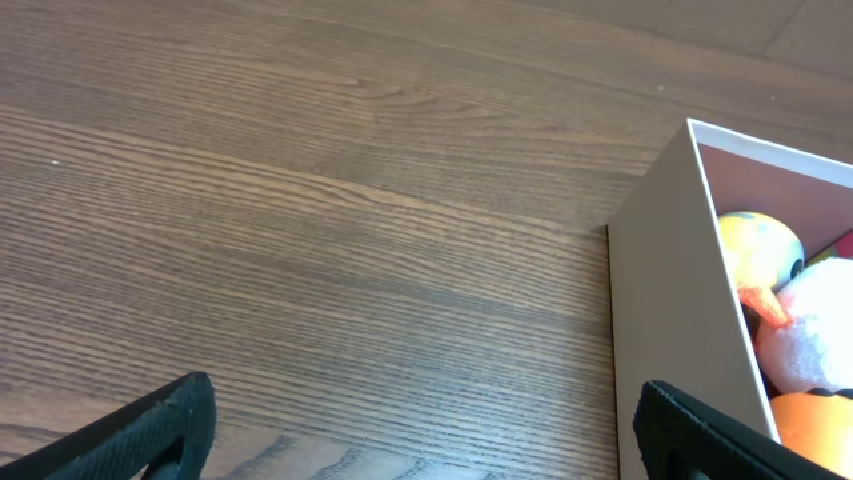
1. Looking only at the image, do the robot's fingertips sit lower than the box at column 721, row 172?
yes
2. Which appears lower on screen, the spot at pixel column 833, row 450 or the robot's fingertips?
the spot at pixel column 833, row 450
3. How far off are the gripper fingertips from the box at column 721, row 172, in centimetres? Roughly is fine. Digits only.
25
